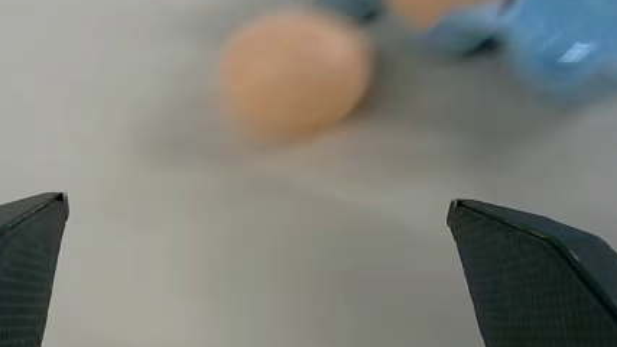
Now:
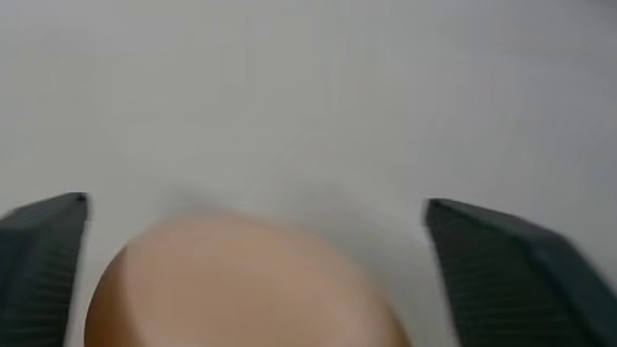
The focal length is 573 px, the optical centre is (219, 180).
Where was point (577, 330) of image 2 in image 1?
on the gripper
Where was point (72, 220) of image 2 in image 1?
on the gripper
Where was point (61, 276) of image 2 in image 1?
on the gripper
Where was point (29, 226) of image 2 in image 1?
on the gripper
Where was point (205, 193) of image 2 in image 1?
out of view
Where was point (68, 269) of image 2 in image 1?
on the gripper
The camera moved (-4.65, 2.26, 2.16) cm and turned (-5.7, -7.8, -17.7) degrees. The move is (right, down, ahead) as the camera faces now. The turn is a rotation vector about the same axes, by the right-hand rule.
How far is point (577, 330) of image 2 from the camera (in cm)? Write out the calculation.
Match in image 1: it moves with the camera, so can't triangulate
Depth ≈ 6.2 cm
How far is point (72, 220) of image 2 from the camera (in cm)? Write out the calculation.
Match in image 1: it moves with the camera, so can't triangulate
Depth ≈ 8.0 cm
